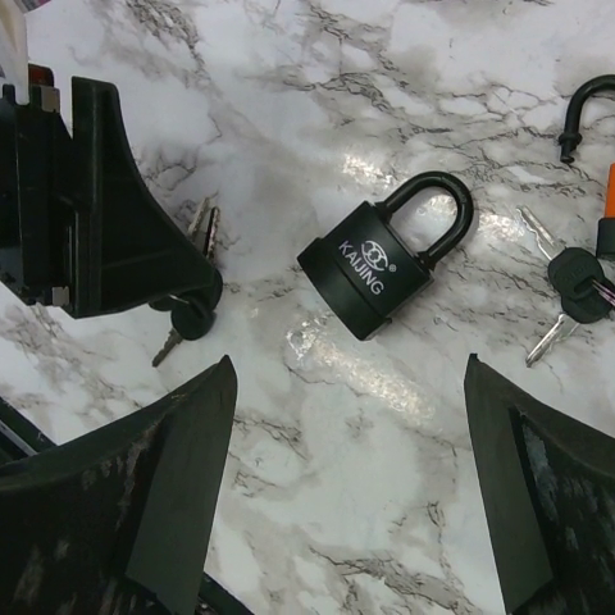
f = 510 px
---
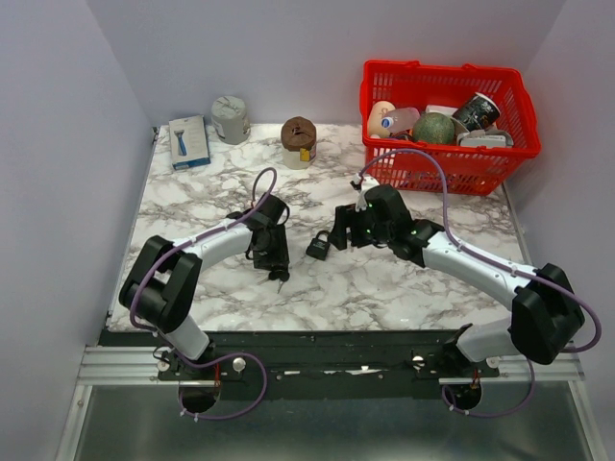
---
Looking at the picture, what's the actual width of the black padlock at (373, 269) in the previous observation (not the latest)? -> 5.2 cm
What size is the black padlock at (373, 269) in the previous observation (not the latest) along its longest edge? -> 8.8 cm
